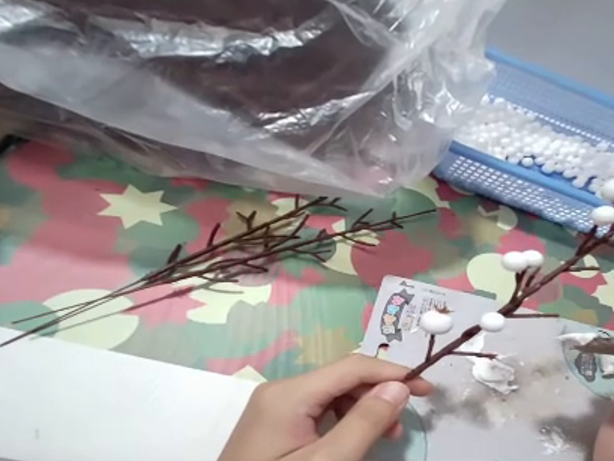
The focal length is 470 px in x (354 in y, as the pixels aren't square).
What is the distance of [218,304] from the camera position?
0.286 meters

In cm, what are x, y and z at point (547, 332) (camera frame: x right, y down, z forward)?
(16.7, 9.3, 29.1)

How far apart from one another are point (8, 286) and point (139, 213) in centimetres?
8.3

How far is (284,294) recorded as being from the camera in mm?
294

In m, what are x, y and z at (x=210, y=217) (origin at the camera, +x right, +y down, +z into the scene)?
(-0.058, -0.009, 0.328)

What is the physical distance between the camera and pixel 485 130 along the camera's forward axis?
1.336ft

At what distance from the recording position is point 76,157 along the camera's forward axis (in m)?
0.342

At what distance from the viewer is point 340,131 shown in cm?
23.8

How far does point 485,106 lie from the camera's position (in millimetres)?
422

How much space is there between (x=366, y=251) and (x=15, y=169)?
21.5cm

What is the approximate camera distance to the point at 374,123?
0.241 metres

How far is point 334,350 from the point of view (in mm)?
273

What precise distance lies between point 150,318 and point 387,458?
164 millimetres

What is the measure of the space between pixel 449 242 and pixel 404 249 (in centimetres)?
4.0

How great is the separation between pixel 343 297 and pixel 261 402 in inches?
4.59

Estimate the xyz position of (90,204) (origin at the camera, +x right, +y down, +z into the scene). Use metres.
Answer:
(-0.122, -0.018, 0.320)

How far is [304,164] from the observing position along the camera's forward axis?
0.234 m
